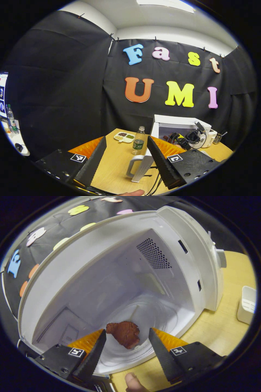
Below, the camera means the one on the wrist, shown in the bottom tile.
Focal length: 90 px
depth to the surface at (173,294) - 17.1 cm
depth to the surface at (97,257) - 6.5 cm
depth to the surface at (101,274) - 32.6 cm
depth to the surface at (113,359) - 14.4 cm
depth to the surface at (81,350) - 5.9 cm
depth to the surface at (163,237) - 8.1 cm
